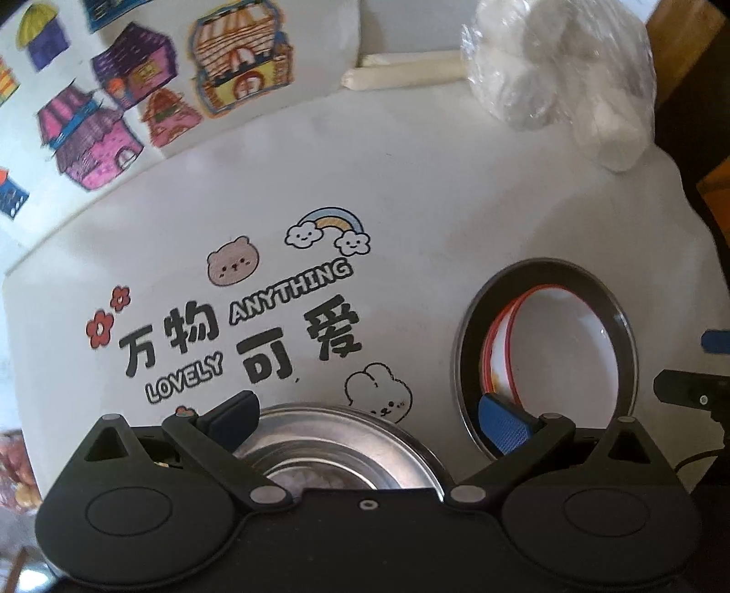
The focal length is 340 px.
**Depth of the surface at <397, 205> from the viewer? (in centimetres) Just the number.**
24.4

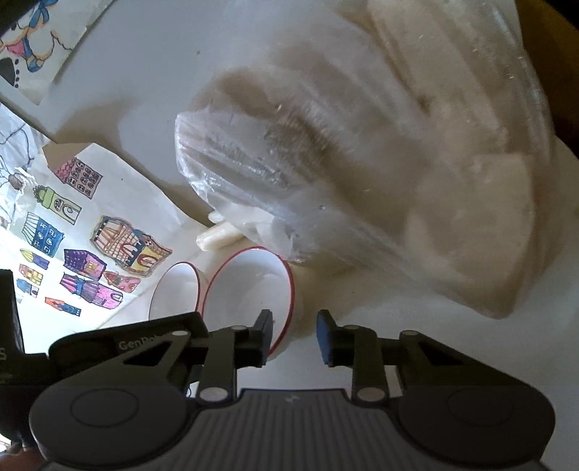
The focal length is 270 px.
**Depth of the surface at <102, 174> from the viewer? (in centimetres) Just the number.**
20.4

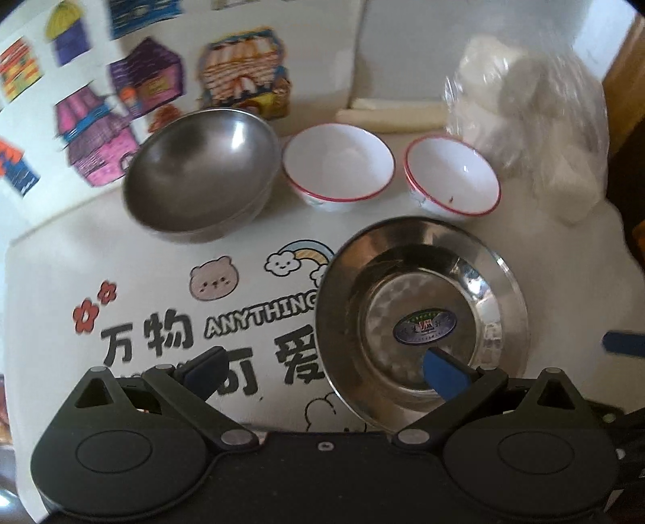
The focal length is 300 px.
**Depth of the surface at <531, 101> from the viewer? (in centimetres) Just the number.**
18.6

